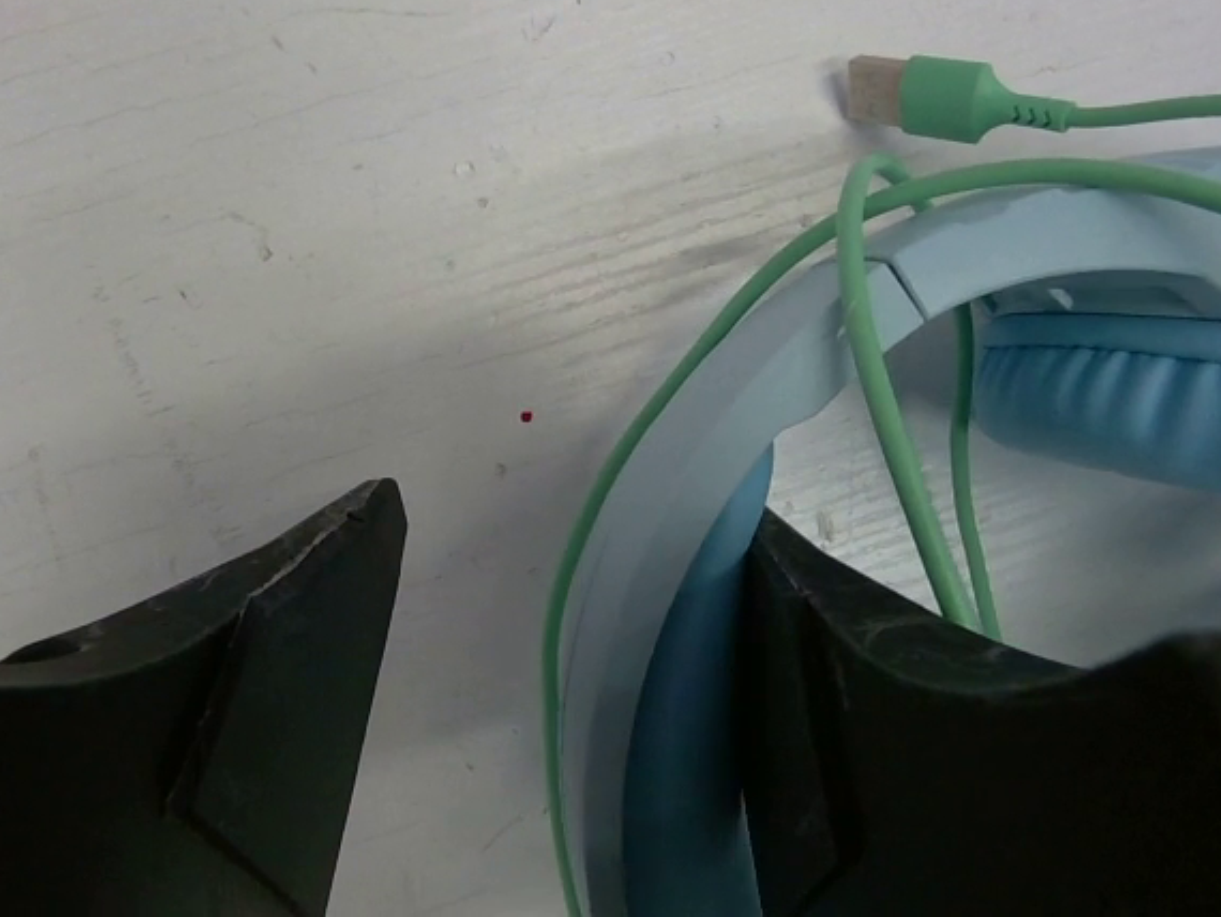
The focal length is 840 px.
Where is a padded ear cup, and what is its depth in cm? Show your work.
Position in the image: (1170, 401)
Endpoints: (1126, 475), (1137, 319)
Apparent size = sqrt((1137 - 1126)^2 + (475 - 319)^2) = 156 px
Real size ≈ 2.4 cm
Distance from the camera = focal length * real size / apparent size = 840 * 2.4 / 156 = 12.9 cm
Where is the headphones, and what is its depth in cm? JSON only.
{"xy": [1134, 307], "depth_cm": 12.5}
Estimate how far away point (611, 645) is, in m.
0.11
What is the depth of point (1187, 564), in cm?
18.8
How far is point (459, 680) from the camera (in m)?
0.17
